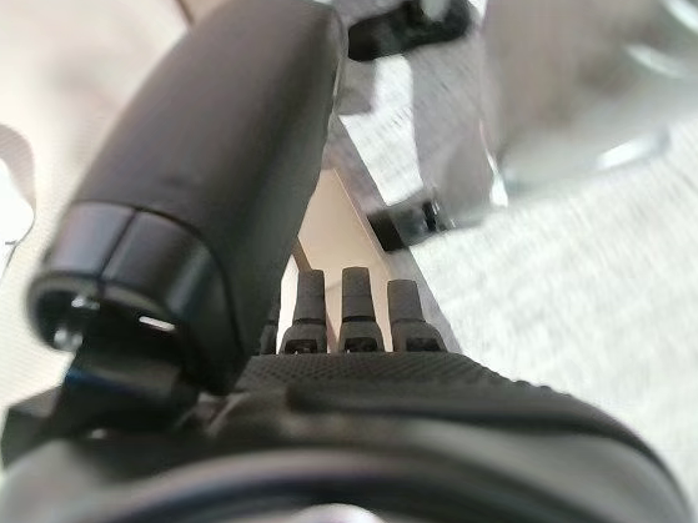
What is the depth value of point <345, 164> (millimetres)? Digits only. 657
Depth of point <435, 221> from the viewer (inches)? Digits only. 23.6
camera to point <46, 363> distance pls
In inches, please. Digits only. 9.4
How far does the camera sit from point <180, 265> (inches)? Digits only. 1.9
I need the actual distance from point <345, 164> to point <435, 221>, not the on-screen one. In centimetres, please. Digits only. 18.4
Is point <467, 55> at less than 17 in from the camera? No.
